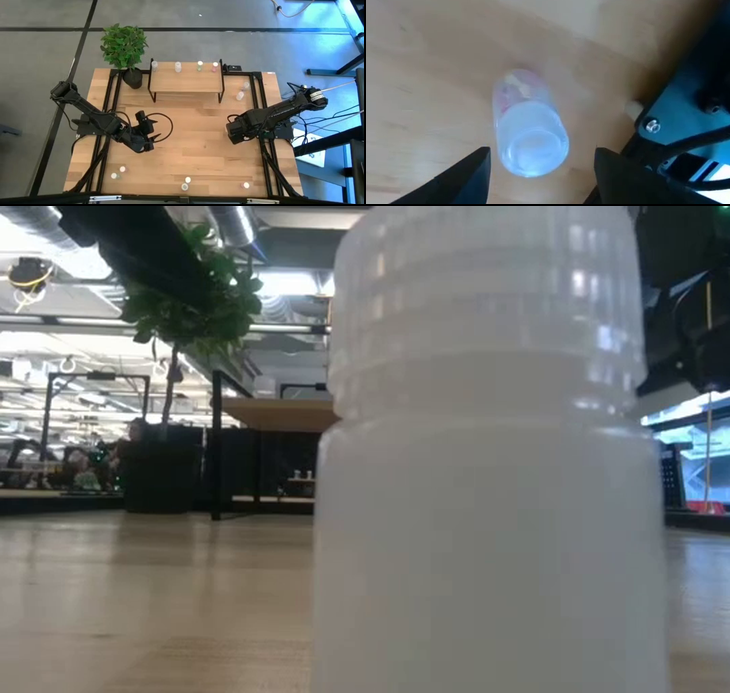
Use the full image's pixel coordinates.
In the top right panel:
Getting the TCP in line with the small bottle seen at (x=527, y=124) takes 9 mm left and 13 mm up.
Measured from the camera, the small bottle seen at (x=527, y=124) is 107 mm away.
